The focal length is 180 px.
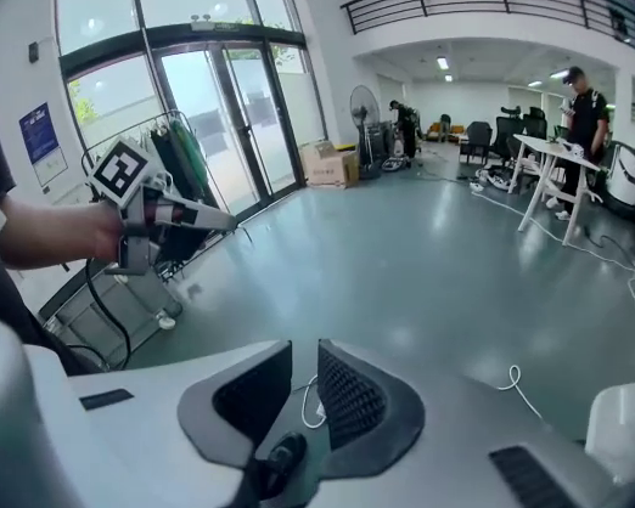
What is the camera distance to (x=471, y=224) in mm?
1405

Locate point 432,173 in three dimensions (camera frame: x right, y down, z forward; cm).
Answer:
(190.6, -132.0, 264.4)

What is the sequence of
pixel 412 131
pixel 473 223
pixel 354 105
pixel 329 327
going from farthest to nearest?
pixel 412 131 → pixel 354 105 → pixel 473 223 → pixel 329 327

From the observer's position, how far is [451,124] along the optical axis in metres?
5.551

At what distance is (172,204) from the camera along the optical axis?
7.30 inches

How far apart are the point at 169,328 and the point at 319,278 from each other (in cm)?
117.7

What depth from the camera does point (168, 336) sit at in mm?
1028

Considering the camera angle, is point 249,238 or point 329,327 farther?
point 249,238

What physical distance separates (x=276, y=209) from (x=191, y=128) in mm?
1482

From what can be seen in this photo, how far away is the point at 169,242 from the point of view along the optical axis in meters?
0.212

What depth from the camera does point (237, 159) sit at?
2.100m

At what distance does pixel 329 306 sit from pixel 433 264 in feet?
2.527

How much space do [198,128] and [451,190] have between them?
10.355 ft

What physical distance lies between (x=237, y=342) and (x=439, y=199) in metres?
2.365

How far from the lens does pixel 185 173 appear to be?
1.218 metres

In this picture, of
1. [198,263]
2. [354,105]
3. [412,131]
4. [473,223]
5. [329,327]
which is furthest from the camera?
[412,131]

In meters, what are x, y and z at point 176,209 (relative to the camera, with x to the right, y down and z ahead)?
(-0.174, -0.056, 0.190)

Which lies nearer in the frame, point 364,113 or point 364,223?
point 364,223

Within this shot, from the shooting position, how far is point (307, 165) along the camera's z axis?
9.249 ft

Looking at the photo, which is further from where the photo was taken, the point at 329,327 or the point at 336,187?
the point at 336,187

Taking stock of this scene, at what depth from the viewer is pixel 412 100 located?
19.094 feet

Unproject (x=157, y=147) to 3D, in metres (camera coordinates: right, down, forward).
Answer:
(-1.302, -0.882, 1.073)

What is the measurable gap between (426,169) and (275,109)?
2700 millimetres
